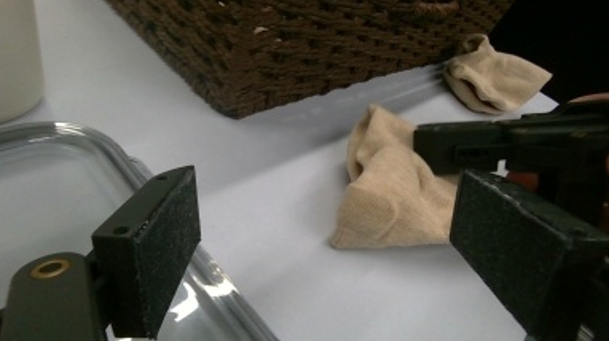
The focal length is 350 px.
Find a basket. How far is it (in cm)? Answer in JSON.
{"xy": [262, 48], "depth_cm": 17.7}
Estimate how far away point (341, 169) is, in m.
0.200
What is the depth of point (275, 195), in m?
0.171
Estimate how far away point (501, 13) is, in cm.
38.1
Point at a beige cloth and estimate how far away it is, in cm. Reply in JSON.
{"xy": [495, 80], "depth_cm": 31.0}
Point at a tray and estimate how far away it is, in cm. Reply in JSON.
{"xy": [47, 176], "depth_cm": 13.8}
